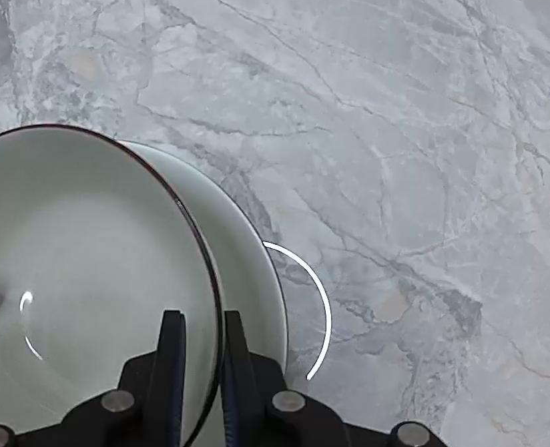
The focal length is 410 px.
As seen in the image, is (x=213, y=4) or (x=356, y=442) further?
(x=213, y=4)

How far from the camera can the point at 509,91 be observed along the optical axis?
0.814 feet

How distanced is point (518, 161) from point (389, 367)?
0.16m

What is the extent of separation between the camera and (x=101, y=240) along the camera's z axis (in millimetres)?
143

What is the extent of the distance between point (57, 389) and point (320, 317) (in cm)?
12.9

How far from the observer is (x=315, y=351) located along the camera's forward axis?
0.20 meters

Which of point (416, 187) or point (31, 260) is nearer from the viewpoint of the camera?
point (31, 260)

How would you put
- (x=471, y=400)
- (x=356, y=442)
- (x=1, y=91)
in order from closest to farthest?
(x=356, y=442), (x=471, y=400), (x=1, y=91)

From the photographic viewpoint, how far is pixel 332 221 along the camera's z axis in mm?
216

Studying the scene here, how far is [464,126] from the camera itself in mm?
237

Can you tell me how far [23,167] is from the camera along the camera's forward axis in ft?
0.41

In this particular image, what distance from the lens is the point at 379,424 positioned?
0.19m

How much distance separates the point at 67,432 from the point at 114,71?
8.76 inches

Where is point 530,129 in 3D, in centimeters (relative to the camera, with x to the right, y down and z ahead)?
(18.3, -6.3, 24.2)

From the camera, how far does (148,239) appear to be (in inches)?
5.55

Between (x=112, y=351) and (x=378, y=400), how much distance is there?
0.14 m

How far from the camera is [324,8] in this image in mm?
250

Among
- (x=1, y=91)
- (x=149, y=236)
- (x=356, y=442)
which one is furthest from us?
(x=1, y=91)

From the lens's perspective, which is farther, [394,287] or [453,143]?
[453,143]

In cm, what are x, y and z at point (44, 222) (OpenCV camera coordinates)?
(-8.8, 0.0, 14.0)

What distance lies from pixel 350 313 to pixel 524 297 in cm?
11.7

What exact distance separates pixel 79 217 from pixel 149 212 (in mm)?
30

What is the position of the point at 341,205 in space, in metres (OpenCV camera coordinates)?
(0.036, -0.010, 0.218)
